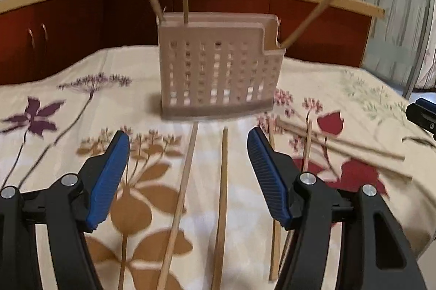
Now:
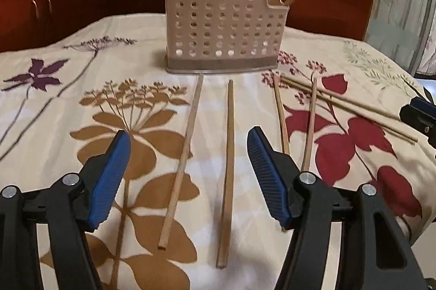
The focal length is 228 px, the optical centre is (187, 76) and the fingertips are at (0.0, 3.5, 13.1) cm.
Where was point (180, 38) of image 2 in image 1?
[174, 87]
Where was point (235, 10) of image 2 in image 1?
[230, 58]
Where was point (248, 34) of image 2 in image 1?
[243, 81]
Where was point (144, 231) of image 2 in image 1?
[141, 283]
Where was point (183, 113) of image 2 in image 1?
[178, 166]
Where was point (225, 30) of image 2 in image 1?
[220, 78]
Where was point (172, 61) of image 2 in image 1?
[167, 109]
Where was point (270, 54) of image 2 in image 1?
[265, 98]
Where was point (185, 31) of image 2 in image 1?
[179, 80]
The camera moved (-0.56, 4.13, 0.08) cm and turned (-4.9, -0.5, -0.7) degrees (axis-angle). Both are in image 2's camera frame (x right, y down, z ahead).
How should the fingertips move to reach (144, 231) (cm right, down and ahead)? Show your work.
In image 1: (141, 283)
Lens distortion: too large to triangulate
Depth by eye: about 14.0 cm
Right of the camera: about -3.3 cm
Down from the camera: about 11.7 cm
Offset = (right, down, depth) - fingertips = (-3.3, 11.7, 14.0) - (0.0, 3.5, 13.1) = (-3.3, 8.2, 0.9) cm
If I closed now, would that point be between the fingertips? no
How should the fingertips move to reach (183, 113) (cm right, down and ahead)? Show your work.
In image 1: (178, 166)
Lens distortion: too large to triangulate
Depth by eye: about 26.1 cm
Right of the camera = (x - centre x) * depth / focal length = (183 - 187) * 26.1 / 228 = -0.5 cm
Down from the camera = (y - centre y) * depth / focal length = (113 - 76) * 26.1 / 228 = 4.2 cm
Offset = (right, down, depth) - fingertips = (-0.5, 4.2, 26.1) - (0.0, 3.5, 13.1) = (-0.5, 0.7, 13.0) cm
If I closed now, would that point be between the fingertips? no
